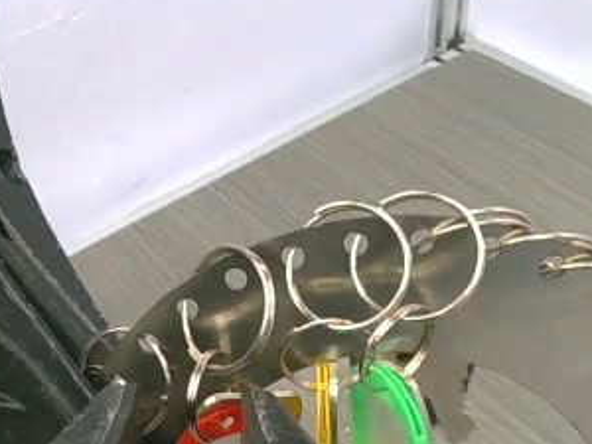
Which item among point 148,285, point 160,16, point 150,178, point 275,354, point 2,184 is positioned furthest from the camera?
point 150,178

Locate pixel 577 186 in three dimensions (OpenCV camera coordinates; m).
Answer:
(0.235, -0.028, 0.691)

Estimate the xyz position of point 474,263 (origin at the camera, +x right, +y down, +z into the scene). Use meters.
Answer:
(0.029, 0.007, 0.131)

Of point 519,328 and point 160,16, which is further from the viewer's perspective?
point 160,16

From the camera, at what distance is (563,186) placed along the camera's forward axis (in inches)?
27.24

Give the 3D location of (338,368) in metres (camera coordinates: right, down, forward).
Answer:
(0.008, 0.026, 0.139)

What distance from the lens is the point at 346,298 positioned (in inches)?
5.25

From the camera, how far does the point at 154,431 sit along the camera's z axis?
14.1 cm

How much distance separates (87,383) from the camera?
14.5 centimetres

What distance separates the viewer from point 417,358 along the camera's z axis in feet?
0.455

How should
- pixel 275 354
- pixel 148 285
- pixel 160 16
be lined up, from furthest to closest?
pixel 160 16 → pixel 148 285 → pixel 275 354

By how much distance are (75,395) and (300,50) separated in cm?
70.1

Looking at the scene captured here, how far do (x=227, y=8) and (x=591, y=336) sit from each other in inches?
25.23

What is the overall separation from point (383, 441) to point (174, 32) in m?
0.616

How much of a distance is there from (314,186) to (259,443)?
60.3 centimetres

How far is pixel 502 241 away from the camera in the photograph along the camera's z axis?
132 millimetres

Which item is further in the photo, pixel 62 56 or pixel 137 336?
pixel 62 56

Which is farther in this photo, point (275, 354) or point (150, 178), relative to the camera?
point (150, 178)

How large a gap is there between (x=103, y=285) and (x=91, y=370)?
501mm

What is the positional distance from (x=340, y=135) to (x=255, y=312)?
0.645 m

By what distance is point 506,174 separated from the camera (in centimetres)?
70.8

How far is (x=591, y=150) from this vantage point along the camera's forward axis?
0.724 m

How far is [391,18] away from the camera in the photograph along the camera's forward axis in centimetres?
87.0
